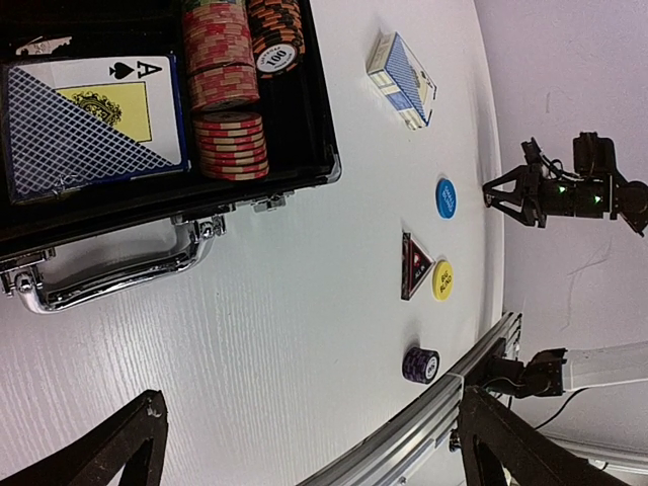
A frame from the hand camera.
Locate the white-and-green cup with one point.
Not in frame.
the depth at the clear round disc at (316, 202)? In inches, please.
Can't see any clear round disc.
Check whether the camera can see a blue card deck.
Yes.
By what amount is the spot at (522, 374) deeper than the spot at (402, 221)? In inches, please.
4.5 inches.
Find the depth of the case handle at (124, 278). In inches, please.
6.3 inches.
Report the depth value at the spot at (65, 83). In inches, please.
4.7 inches.
